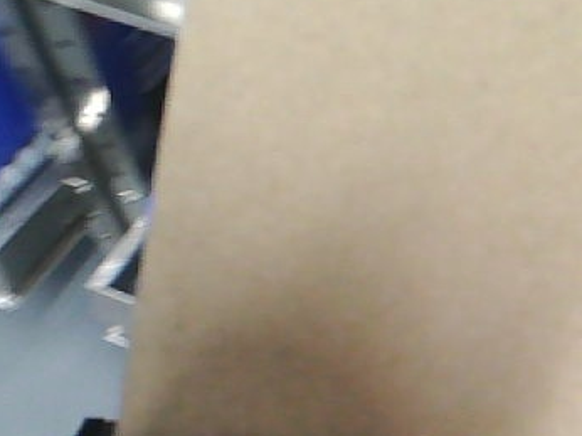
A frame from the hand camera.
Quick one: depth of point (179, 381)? Approximately 3.4 inches.
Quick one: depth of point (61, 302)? Approximately 52.8 inches.
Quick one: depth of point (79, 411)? Approximately 48.5 inches.
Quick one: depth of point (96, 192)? Approximately 40.6 inches.
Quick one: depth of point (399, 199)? Approximately 3.5 inches.
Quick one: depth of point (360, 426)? Approximately 3.3 inches.
